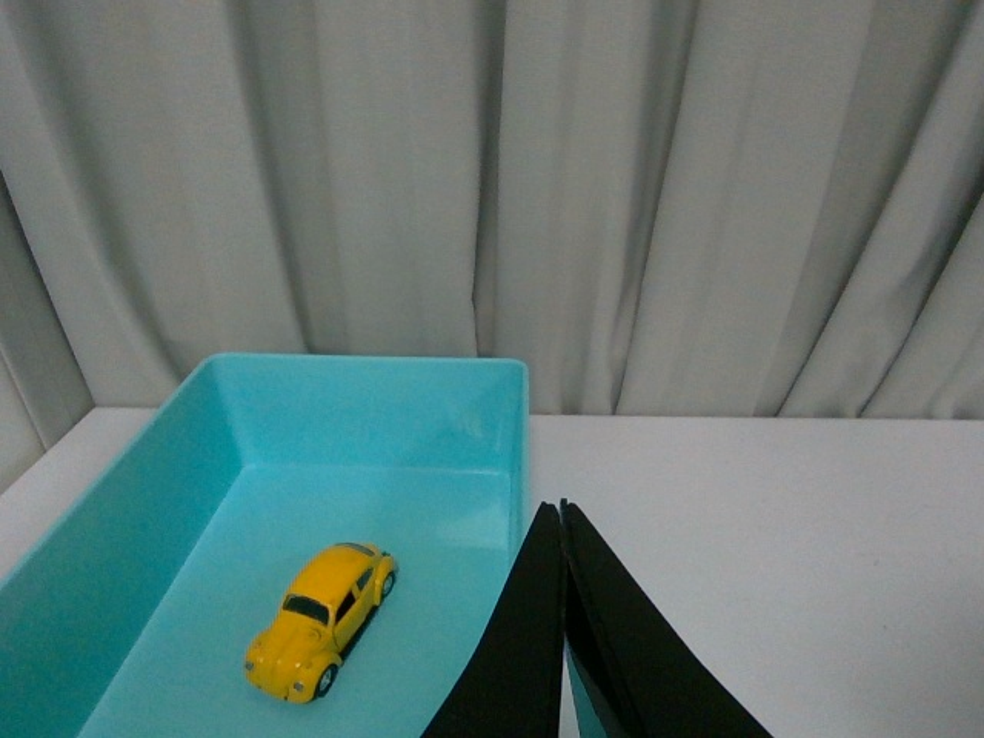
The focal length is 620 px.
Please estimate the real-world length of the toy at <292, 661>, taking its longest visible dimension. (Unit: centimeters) 9.4cm
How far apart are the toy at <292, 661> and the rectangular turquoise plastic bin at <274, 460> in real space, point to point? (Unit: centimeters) 21.6cm
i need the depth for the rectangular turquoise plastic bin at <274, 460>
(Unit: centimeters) 50.2cm
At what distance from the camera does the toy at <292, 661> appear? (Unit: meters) 0.315m
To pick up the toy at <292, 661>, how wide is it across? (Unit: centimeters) 4.5cm
